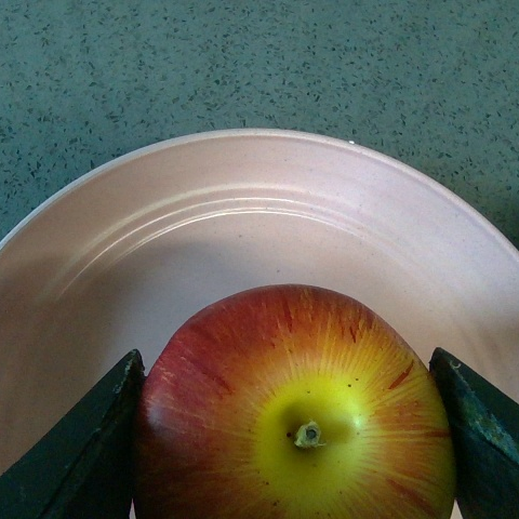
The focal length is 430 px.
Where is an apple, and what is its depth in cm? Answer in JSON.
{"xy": [294, 358], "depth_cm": 8.0}
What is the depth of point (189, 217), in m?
0.155
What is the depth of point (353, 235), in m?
0.161
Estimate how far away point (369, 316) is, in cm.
8.9
